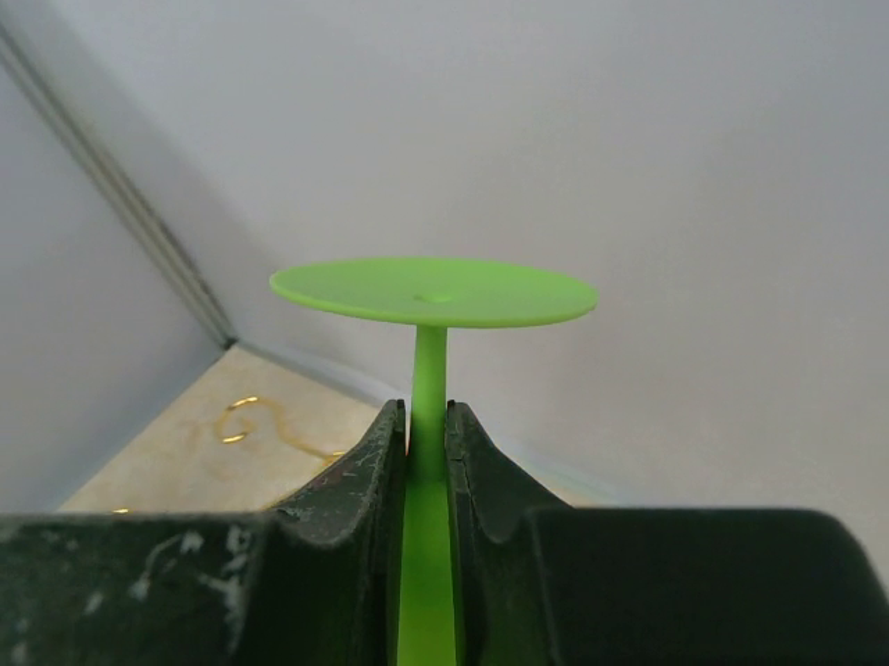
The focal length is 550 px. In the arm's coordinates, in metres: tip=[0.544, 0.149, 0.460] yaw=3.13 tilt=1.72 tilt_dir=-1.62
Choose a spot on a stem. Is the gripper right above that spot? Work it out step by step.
Stem: at (428, 401)
Spot straight below the gripper: (430, 411)
Offset right in the image ≈ 0.005 m
Offset up in the image ≈ -0.016 m
Image right, in the arm's axes = (cos(yaw), sin(yaw)) = (cos(3.13), sin(3.13)) = (-1.000, 0.012)
Image up, in the arm's axes = (-sin(yaw), cos(yaw)) = (-0.012, -1.000)
Move = offset right × image right + offset up × image up = 0.005 × (-1.000, 0.012) + (-0.016) × (-0.012, -1.000) = (-0.005, 0.016) m
Goal = tip + move = (0.544, 0.149) + (-0.005, 0.016) = (0.539, 0.165) m
Length of the move = √((-0.005)² + 0.016²) = 0.017 m
Lined up (within 0.02 m)? 0.017 < 0.02, so yes
